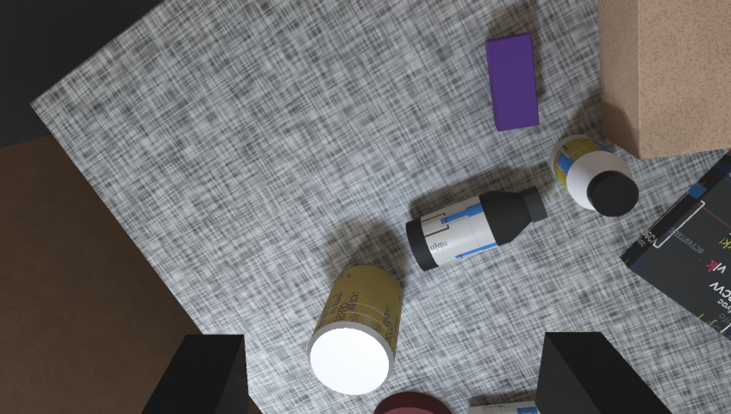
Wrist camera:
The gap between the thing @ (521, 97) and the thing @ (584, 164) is 0.031 m.
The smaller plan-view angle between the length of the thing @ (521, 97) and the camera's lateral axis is 78°.
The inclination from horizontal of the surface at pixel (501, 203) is 53°.
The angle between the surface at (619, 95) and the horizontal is 90°.
